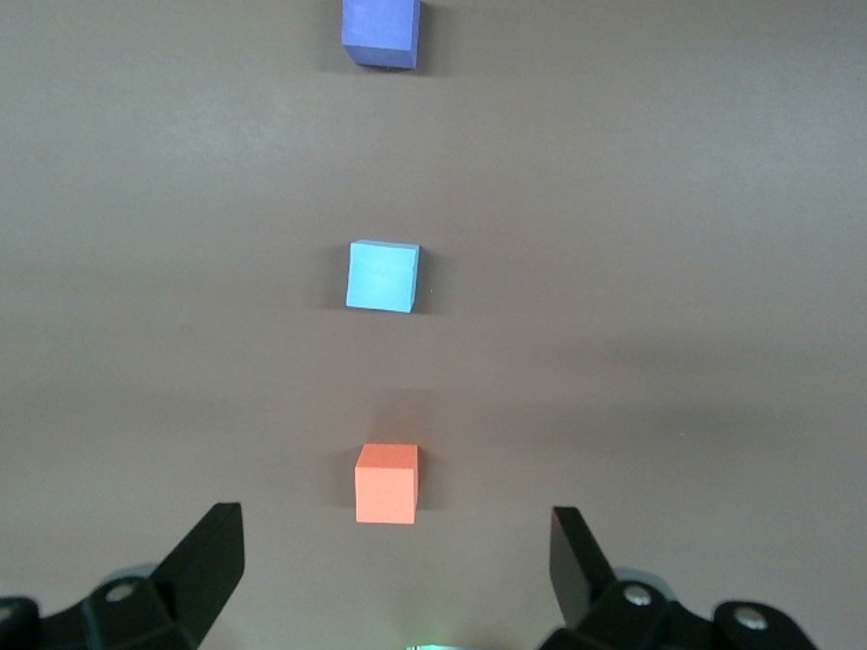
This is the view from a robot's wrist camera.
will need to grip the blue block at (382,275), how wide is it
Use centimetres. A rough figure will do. Measured across, the blue block at (382,275) comes to 6 cm.
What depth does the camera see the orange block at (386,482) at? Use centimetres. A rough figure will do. The distance between the lens and the orange block at (386,482) is 54 cm.
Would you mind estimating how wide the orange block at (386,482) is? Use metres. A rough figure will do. The breadth of the orange block at (386,482) is about 0.06 m.
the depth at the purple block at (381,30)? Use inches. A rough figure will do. The purple block at (381,30) lies at roughly 17 in from the camera.
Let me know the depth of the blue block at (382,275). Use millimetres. Looking through the camera, the blue block at (382,275) is about 489 mm away.
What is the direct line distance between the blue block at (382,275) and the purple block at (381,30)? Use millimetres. The blue block at (382,275) and the purple block at (381,30) sit about 210 mm from each other.
